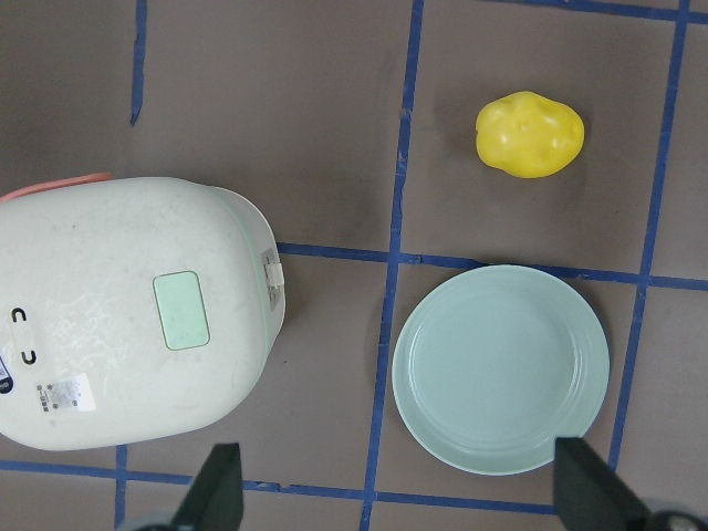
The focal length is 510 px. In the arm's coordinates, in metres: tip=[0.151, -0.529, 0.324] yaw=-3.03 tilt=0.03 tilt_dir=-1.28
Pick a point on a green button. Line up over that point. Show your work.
Green button: pixel (178, 292)
Spot straight below the gripper: (372, 304)
Gap right in the picture: about -0.115 m
Gap up in the picture: about 0.036 m
Picture right, in the arm's axes = (cos(yaw), sin(yaw)) = (cos(-3.03), sin(-3.03)) = (-0.994, -0.111)
Picture up, in the arm's axes = (-sin(yaw), cos(yaw)) = (0.111, -0.994)
Move = gap right * picture right + gap up * picture up = -0.115 * (-0.994, -0.111) + 0.036 * (0.111, -0.994) = (0.118, -0.023) m
New position = tip + move = (0.151, -0.529) + (0.118, -0.023) = (0.269, -0.552) m
Length of the move = sqrt(0.118^2 + (-0.023)^2) = 0.120 m
Lined up before moving (within 0.02 m)? 0.120 >= 0.02, so no
